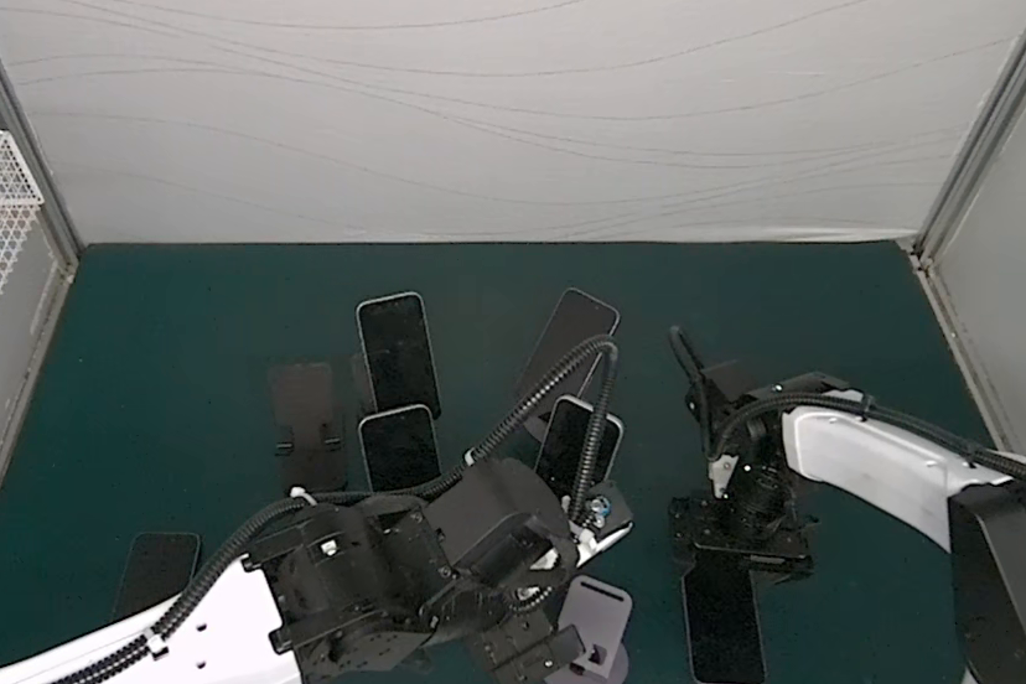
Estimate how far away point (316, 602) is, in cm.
46.5
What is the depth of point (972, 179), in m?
1.165
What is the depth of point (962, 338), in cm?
121.2
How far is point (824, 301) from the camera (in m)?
1.221
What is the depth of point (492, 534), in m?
0.491
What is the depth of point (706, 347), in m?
1.161
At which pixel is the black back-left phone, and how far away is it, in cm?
(394, 330), 95.9 cm
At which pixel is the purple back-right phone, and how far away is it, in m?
(581, 328), 1.003 m
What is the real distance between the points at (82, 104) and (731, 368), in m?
0.812
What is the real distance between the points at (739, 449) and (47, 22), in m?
0.856
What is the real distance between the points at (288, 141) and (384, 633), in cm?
79.9
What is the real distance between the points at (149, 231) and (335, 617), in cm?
93.2
